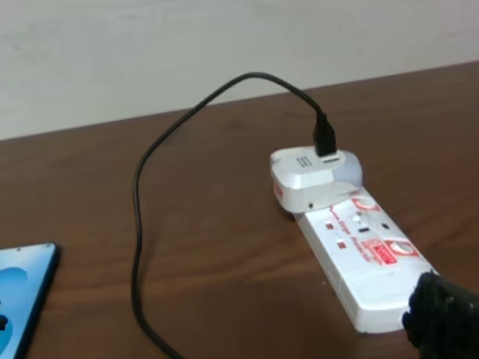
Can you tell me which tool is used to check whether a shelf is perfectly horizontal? A spirit level
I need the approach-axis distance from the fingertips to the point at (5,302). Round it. roughly 17 cm
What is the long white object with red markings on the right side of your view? A power strip
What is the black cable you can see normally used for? Charging or connecting a device
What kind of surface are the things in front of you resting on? A dark brown, wood-like tabletop
